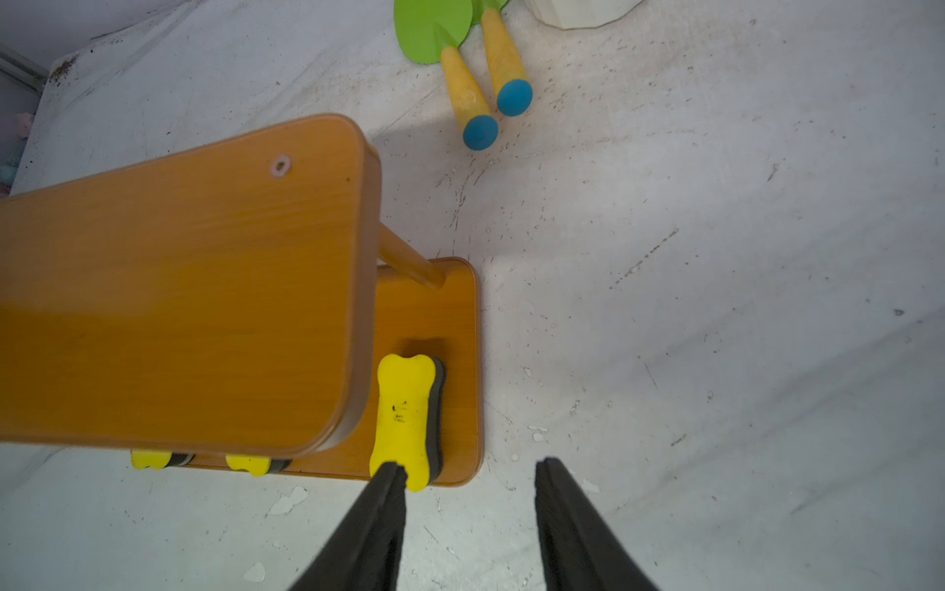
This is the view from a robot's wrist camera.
### Measure the sideways offset of the end yellow eraser from the jaws. Give it in cm.
3.7 cm left.

### Distance of the end yellow eraser from the lens (cm)?
19.6 cm.

